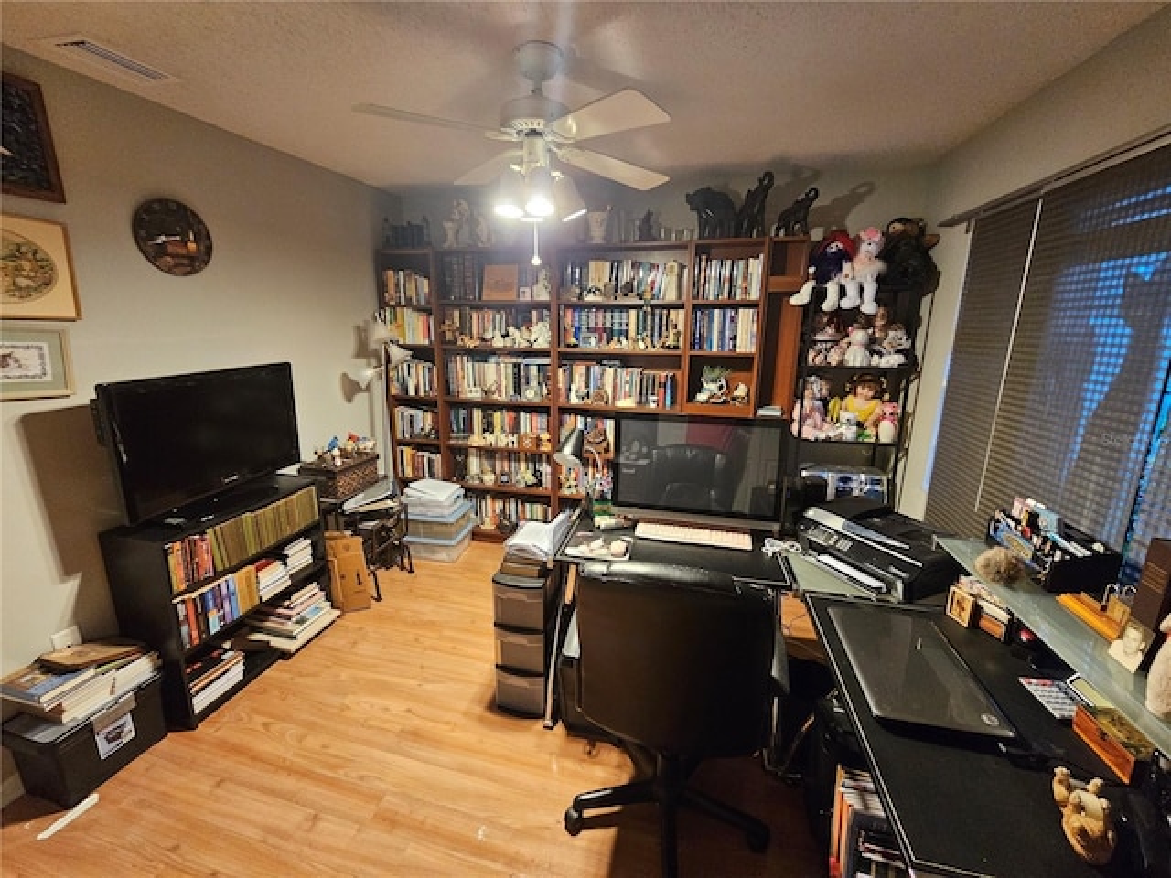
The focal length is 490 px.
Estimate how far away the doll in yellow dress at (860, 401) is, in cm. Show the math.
Opposite edges: (866, 374), (866, 428)
Actual size ~ 31.5 cm
Size in the image = 428 - 374 = 54 px
Depth = focal length * actual size / size in the image = 490 * 31.5 / 54 = 285.8 cm
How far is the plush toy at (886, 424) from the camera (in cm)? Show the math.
Opposite edges: (891, 400), (884, 444)
Actual size ~ 25.0 cm
Size in the image = sqrt((891 - 884)**2 + (444 - 400)**2) = 45 px
Depth = focal length * actual size / size in the image = 490 * 25.0 / 45 = 272.2 cm
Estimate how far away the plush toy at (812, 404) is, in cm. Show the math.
Opposite edges: (810, 376), (812, 440)
Actual size ~ 38.1 cm
Size in the image = sqrt((812 - 810)**2 + (440 - 376)**2) = 64 px
Depth = focal length * actual size / size in the image = 490 * 38.1 / 64 = 291.7 cm
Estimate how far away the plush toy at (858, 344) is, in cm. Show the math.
Opposite edges: (856, 326), (856, 367)
Actual size ~ 22.3 cm
Size in the image = 367 - 326 = 41 px
Depth = focal length * actual size / size in the image = 490 * 22.3 / 41 = 266.5 cm
